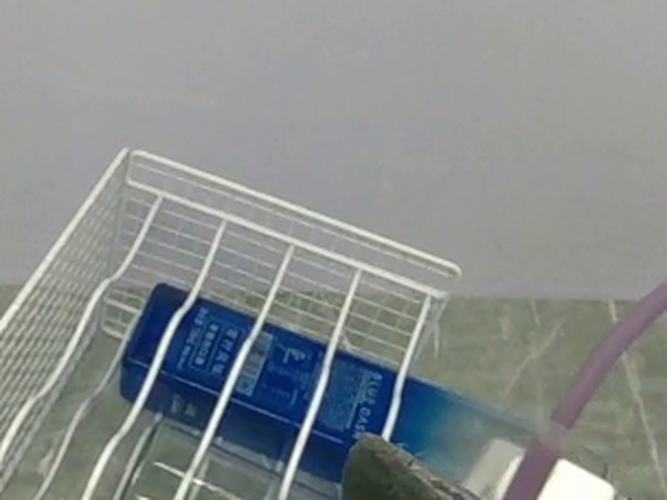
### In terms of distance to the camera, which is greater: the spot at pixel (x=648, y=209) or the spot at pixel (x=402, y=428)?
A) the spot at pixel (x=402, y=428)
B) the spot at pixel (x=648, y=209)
B)

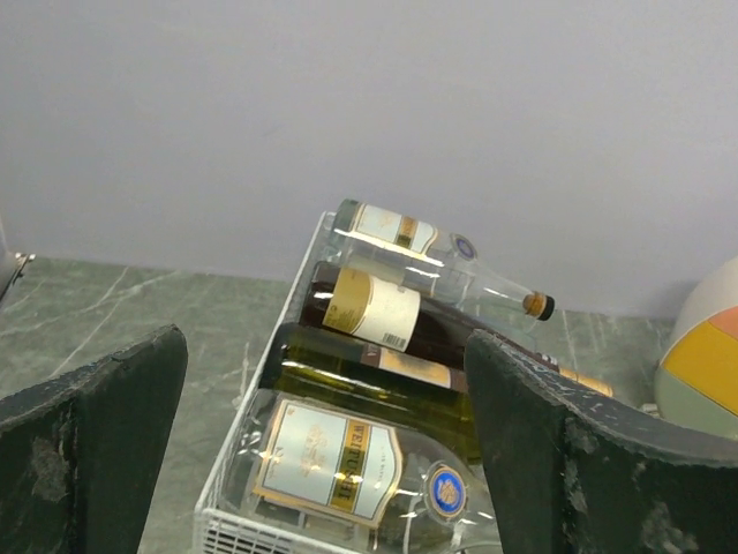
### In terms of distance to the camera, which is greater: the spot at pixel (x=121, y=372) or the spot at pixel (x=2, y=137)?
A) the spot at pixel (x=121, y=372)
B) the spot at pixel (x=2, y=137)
B)

